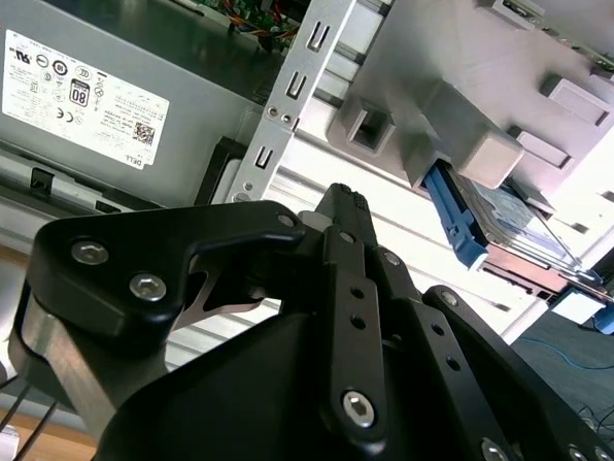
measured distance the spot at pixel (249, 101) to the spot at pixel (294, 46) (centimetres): 3.8
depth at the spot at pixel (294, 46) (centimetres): 17.1
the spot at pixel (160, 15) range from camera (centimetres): 25.8
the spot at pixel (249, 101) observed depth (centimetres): 19.8
